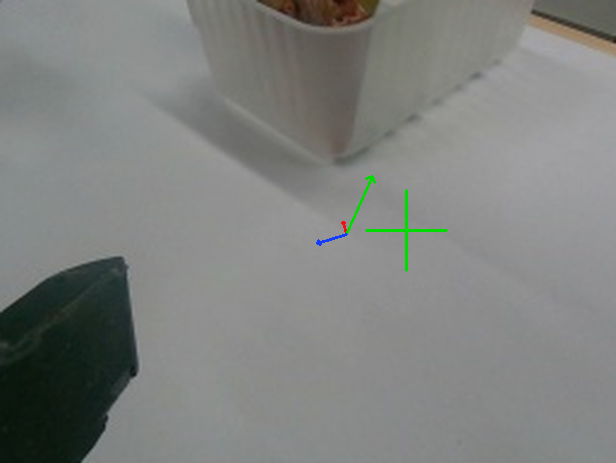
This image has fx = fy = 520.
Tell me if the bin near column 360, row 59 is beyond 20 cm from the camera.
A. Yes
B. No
A

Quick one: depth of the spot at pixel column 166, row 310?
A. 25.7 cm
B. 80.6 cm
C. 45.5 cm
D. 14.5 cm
A

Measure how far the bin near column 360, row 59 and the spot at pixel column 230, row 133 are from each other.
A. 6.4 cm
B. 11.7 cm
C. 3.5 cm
B

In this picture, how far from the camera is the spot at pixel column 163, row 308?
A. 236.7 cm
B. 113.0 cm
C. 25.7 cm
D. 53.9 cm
C

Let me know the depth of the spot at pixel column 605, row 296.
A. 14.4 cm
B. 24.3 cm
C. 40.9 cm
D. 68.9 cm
B

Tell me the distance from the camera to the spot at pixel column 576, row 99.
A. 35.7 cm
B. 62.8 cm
A

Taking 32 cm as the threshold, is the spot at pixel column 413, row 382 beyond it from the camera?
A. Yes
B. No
B

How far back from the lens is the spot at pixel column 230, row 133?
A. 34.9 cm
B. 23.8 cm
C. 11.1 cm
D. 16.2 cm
A

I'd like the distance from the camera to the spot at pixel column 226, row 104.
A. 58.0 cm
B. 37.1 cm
B

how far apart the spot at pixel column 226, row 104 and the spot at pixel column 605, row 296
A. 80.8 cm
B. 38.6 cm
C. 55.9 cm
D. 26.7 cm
D

